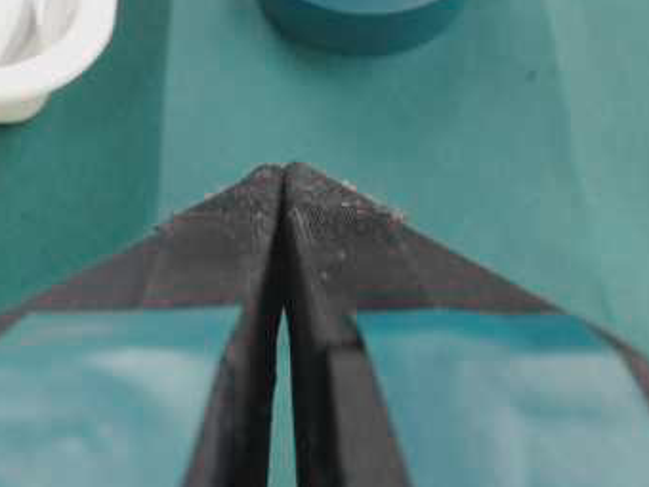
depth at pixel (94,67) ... 30.5cm
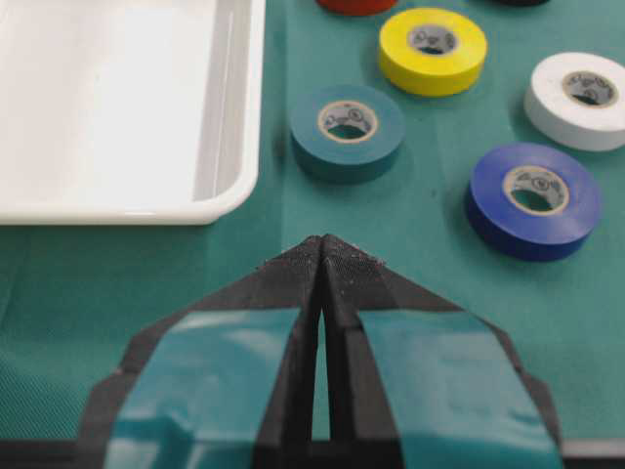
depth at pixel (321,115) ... 35.3cm
